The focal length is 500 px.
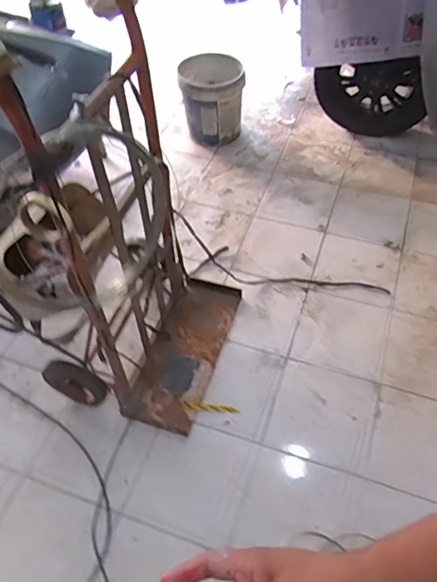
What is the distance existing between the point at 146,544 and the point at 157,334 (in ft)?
2.074

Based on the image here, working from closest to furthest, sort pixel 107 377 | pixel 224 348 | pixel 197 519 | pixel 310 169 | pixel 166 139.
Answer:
pixel 197 519, pixel 107 377, pixel 224 348, pixel 310 169, pixel 166 139

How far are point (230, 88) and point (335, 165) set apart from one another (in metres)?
0.608

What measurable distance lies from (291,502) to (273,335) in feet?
1.822

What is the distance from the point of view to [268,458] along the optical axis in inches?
58.80

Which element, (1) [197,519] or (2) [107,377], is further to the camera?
(2) [107,377]

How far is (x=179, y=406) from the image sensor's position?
159.0 cm

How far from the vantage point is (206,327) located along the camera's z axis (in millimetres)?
1755

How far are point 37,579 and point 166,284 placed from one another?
97.0cm

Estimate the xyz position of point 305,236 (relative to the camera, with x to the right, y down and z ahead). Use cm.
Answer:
(37.4, -23.4, 210.2)

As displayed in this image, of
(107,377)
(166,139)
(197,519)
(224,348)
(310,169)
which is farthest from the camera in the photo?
(166,139)

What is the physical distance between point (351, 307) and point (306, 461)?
61.5cm

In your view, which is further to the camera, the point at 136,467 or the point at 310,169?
the point at 310,169

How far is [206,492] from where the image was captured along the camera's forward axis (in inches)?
55.97

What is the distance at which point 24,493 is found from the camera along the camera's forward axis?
1426mm

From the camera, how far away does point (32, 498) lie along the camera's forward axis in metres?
1.418

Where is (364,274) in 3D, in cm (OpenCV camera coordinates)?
(57.8, -6.5, 194.1)

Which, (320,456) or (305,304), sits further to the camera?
(305,304)

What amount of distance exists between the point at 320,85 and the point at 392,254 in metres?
0.939

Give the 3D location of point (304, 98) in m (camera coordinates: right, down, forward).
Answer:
(0.485, -1.089, 2.746)

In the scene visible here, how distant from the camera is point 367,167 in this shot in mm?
2304

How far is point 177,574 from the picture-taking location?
40.3 cm

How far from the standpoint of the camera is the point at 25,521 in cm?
138.3
